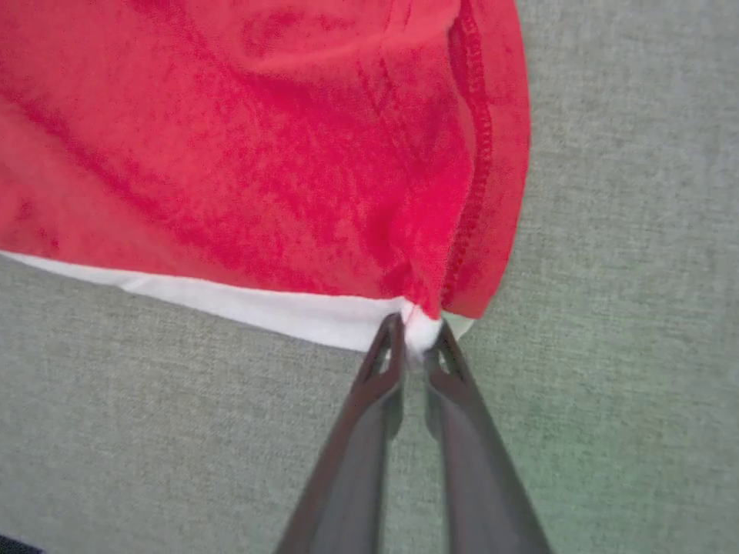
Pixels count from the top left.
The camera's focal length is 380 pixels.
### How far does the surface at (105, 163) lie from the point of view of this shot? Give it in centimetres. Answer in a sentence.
The range from the camera to the surface at (105, 163) is 12.2 centimetres.

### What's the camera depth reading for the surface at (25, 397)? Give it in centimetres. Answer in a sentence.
The picture puts the surface at (25, 397) at a depth of 13.2 centimetres.

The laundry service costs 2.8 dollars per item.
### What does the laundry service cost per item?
2.8 dollars

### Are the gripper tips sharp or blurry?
Somewhat blurry

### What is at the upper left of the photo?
It is a piece of red fabric with a white edge along the bottom.

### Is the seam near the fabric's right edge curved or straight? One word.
Curved

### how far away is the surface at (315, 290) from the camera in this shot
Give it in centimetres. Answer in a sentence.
The range from the camera to the surface at (315, 290) is 10.8 centimetres.

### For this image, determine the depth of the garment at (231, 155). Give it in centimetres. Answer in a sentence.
The distance between the camera and the garment at (231, 155) comes out to 11.3 centimetres.

